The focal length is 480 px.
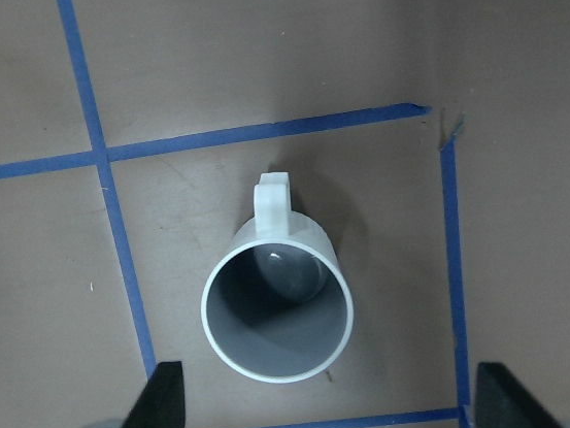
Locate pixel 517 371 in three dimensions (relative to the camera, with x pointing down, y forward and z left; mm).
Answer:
(122, 370, -180)

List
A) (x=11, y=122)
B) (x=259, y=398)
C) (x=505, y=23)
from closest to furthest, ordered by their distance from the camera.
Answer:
(x=505, y=23) → (x=11, y=122) → (x=259, y=398)

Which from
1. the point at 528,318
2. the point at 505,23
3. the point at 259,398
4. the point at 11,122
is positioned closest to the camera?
the point at 505,23

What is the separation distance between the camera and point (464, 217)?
1.121ft

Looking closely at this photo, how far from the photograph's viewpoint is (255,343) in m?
0.295

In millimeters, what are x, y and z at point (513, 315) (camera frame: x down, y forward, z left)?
(76, 359, -171)

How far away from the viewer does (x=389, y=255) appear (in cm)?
35.1

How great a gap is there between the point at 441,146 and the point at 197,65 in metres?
0.174

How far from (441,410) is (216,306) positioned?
0.708ft

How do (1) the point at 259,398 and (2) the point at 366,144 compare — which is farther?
(1) the point at 259,398

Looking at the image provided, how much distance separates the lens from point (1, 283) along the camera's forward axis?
0.365m

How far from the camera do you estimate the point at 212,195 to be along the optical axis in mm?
344

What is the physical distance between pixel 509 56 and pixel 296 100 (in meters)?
0.142

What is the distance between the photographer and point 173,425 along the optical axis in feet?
0.396

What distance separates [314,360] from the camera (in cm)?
27.5

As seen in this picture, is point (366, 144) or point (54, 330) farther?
point (54, 330)

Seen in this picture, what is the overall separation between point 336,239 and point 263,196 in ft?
0.352

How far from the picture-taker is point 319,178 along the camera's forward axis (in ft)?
1.110

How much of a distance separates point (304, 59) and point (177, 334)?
224 millimetres

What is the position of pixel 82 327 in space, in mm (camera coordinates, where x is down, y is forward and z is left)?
(88, 372, 156)

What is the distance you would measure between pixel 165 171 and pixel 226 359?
14.2 cm

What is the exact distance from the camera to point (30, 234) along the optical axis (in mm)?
354

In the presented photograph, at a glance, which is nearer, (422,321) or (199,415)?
(422,321)
